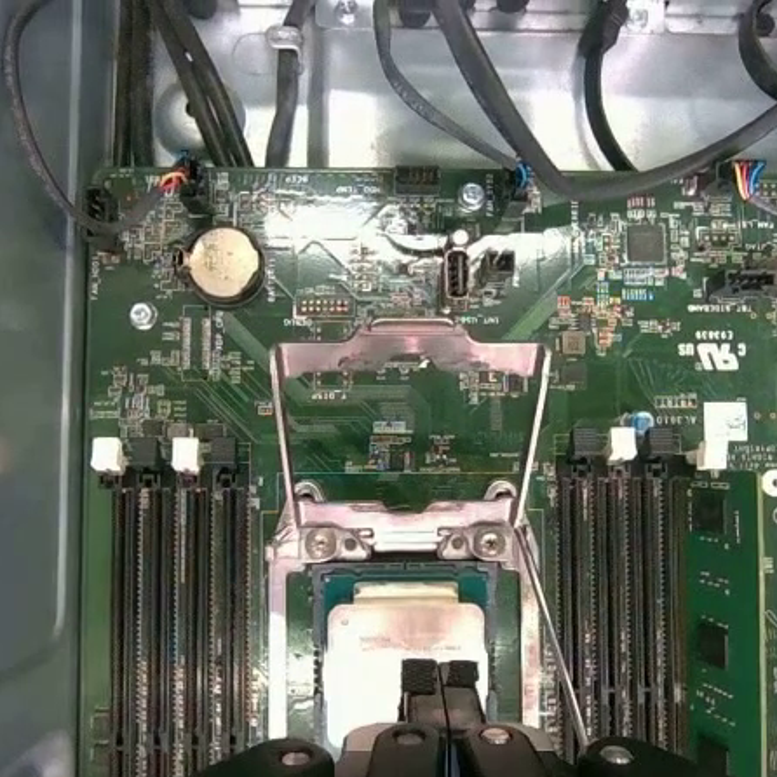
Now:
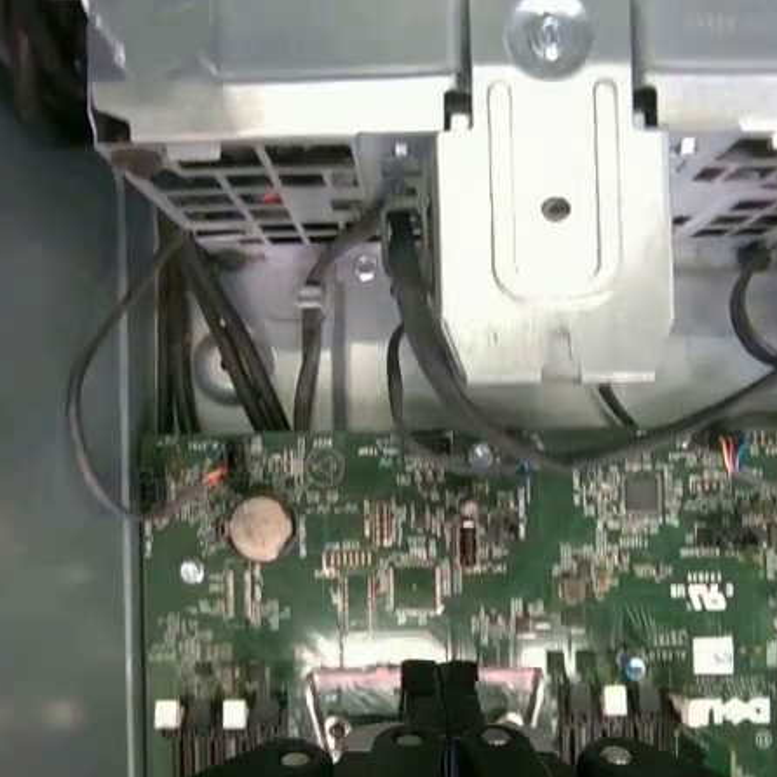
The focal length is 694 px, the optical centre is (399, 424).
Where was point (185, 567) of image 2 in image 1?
[136, 310]
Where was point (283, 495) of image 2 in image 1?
[250, 233]
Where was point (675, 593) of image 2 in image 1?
[683, 351]
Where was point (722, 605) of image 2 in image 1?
[734, 365]
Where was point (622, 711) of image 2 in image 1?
[631, 456]
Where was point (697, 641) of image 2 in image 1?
[708, 406]
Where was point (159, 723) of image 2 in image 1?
[97, 467]
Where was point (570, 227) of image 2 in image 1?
out of view
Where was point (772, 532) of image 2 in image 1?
out of view
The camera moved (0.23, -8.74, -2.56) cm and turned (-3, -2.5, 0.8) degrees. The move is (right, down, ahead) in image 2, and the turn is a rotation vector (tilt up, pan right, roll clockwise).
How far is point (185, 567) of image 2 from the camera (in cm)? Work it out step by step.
Same point in image 1: (136, 310)
Lens distortion: small
With the camera's turn undone = (136, 310) rotated by (3, 2.5, -0.8) degrees = (166, 278)
Shift in y = 278 - 567 = -289 px
Pixels from centre = 278 - 424 = -146 px
Depth = (focal length * move down - pixels from centre * move ahead) / shift = (694 * (-8.74) - (-146) * (-2.56)) / (-289) = (-6065.56 - 373.76) / (-289) = -6439.32 / (-289) = 22.3 cm
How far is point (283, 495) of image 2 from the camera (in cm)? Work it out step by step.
Same point in image 1: (250, 233)
Lens distortion: small
With the camera's turn undone = (250, 233) rotated by (3, 2.5, -0.8) degrees = (276, 197)
Shift in y = 197 - 495 = -298 px
Pixels from centre = 197 - 424 = -227 px
Depth = (focal length * move down - pixels from centre * move ahead) / shift = (694 * (-8.74) - (-227) * (-2.56)) / (-298) = (-6065.56 - 581.12) / (-298) = -6646.68 / (-298) = 22.3 cm
